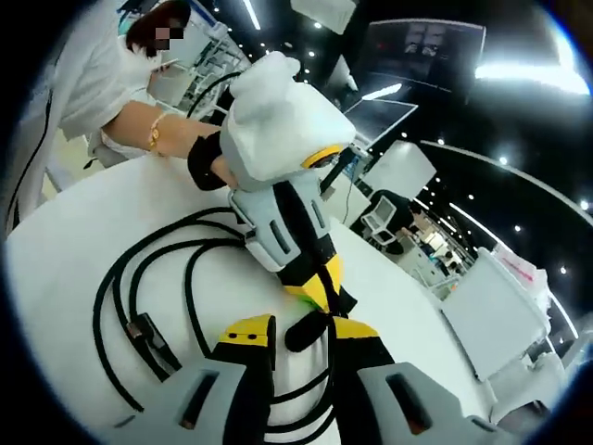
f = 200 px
Where along the depth axis is point 149,302, counting from the camera?
0.079 m.
Distance of point 293,147 from the lens?
0.101 m.
what depth is point 415,255 at
2.613 m.
Range to point 305,360?
0.121 m.
From where this photo was taken, how far away is point 304,307?
0.171 m.
Can you tell how far point 246,158 is from the camera?
0.105 m.
For this image, determine the depth of point 221,349.
0.064 m.
